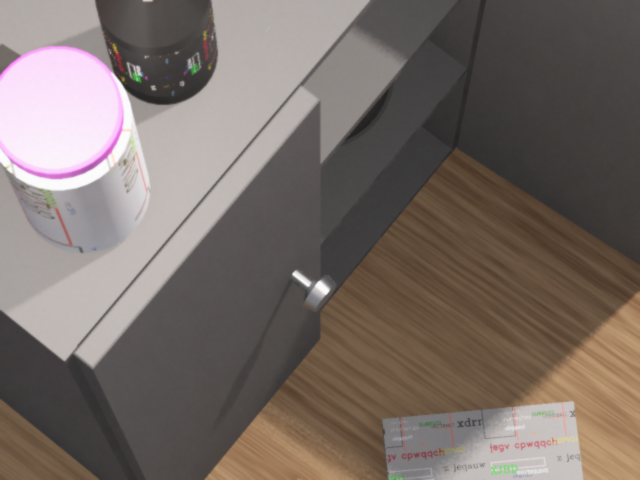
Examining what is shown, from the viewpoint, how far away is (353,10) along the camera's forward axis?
4.202 ft

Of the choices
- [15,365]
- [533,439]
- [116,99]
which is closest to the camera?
[116,99]

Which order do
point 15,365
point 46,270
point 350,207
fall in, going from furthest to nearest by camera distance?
point 350,207 > point 15,365 > point 46,270

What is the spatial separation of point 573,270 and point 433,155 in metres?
0.15

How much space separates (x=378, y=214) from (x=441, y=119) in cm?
9.9

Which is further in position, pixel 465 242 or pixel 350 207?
pixel 465 242

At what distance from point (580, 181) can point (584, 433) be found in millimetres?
215

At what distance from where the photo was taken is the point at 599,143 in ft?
5.54

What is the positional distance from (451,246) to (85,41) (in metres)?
0.67

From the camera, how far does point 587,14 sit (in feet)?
4.88

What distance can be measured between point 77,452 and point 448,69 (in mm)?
414

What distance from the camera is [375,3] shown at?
150.1 centimetres

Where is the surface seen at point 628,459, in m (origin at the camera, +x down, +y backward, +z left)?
(0.180, -1.846, -0.253)

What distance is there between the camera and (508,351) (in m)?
1.87

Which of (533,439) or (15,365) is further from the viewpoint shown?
(533,439)

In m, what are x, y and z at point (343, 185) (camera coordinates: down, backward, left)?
(-0.041, -1.682, -0.018)

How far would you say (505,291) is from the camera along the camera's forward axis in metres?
1.88

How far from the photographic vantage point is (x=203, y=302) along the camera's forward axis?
1.36m

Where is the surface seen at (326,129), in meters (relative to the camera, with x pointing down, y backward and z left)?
(-0.073, -1.478, -0.004)

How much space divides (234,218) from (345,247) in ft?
1.98

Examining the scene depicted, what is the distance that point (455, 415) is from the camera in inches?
72.38

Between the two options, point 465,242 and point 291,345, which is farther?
point 465,242

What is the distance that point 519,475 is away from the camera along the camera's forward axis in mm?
1826
